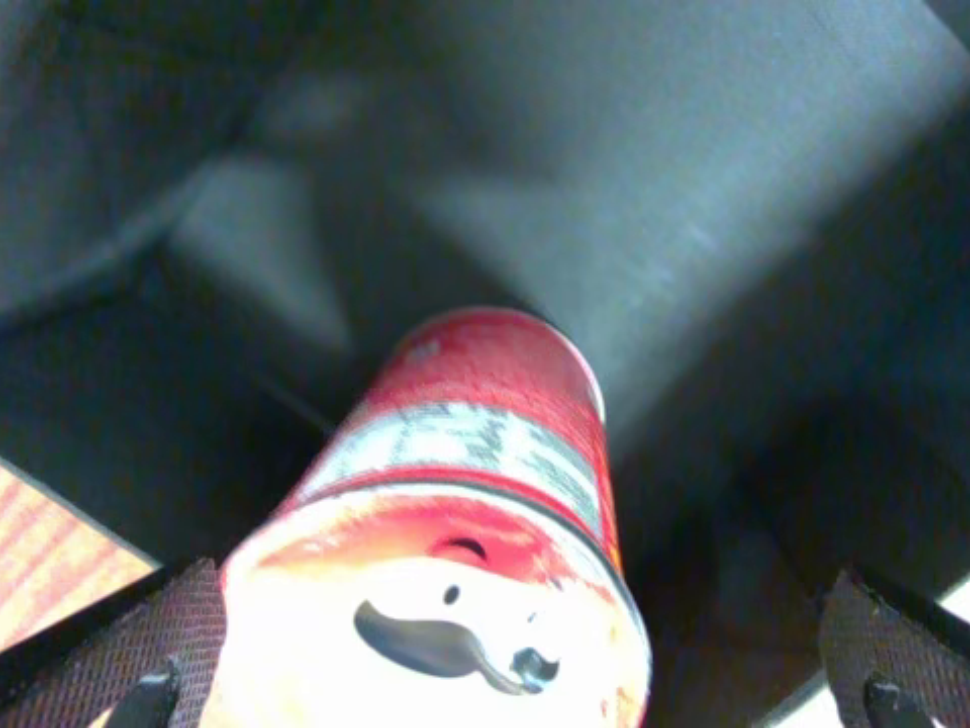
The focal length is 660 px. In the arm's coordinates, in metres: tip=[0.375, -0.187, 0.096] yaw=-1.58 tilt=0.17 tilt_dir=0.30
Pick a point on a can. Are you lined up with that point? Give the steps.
Can: pixel (429, 605)
Where the gripper would land: (511, 596)
Offset right in the image: about -0.012 m
Offset up in the image: about 0.000 m
Image right, in the arm's axes = (cos(yaw), sin(yaw)) = (cos(-1.58), sin(-1.58)) = (-0.009, -1.000)
Image up, in the arm's axes = (-sin(yaw), cos(yaw)) = (1.000, -0.009)
Move = offset right * image right + offset up * image up = -0.012 * (-0.009, -1.000) + 0.000 * (1.000, -0.009) = (0.000, 0.012) m
Target = tip + move = (0.375, -0.187) + (0.000, 0.012) = (0.375, -0.175) m
Distance to move = sqrt(0.000^2 + 0.012^2) = 0.012 m
Lined up (within 0.02 m)? 0.012 < 0.02, so yes
